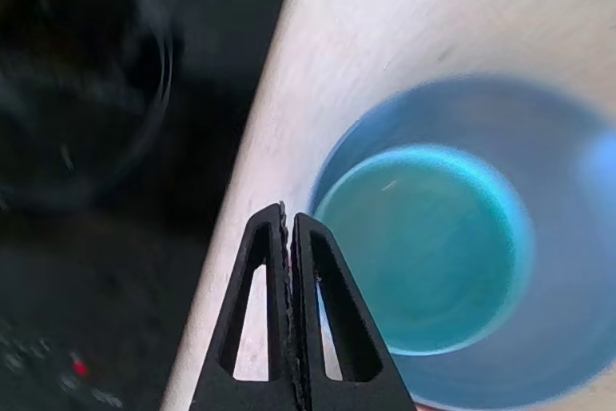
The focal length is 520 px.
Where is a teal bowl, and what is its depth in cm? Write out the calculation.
Pixel: (426, 250)
Edges: (385, 150), (488, 335)
Size in the image = √((488 − 385)² + (335 − 150)²) = 212 px
True size ≈ 12.0 cm
Depth = focal length × true size / size in the image = 520 × 12.0 / 212 = 29.4 cm
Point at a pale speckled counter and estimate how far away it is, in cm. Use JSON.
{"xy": [407, 25], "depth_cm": 35.0}
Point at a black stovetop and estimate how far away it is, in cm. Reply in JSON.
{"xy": [39, 273], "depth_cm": 38.2}
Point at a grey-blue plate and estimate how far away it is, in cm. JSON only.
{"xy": [598, 234], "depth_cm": 31.4}
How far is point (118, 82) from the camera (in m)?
0.38
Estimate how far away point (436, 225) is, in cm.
31.8
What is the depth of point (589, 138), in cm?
31.7
